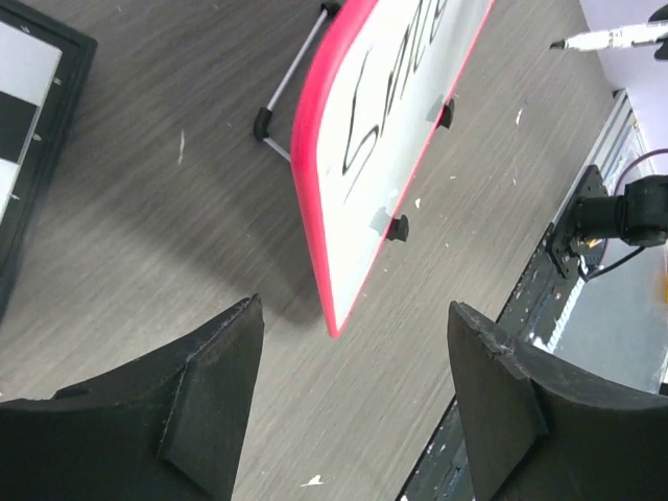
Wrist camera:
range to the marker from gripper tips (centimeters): 19.5
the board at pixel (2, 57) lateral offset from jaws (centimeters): left: 19.2
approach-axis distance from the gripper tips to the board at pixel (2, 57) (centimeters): 15.5
